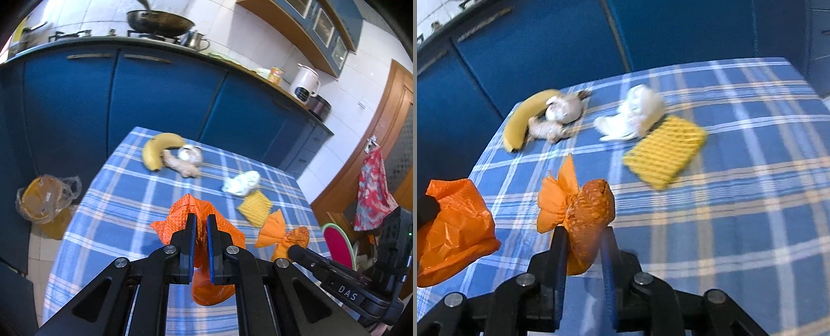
Please tell me the depth of the point at (613, 22) as seen from the camera. The camera is 51.9 cm from the point at (613, 22).
Please tell me the depth of the white crumpled tissue located at (635, 113) as seen from the camera. The camera is 25.4 cm from the white crumpled tissue located at (635, 113).
Please tell me the depth of the point at (602, 240) as seen from the camera. The camera is 10.3 cm from the point at (602, 240).
Please tell me the depth of the point at (612, 3) as seen from the camera. The camera is 48.1 cm from the point at (612, 3).
Please tell me the depth of the point at (590, 313) as seen from the camera. The camera is 16.1 cm from the point at (590, 313).
Please tell me the depth of the point at (527, 44) as seen from the camera. The camera is 49.1 cm from the point at (527, 44).
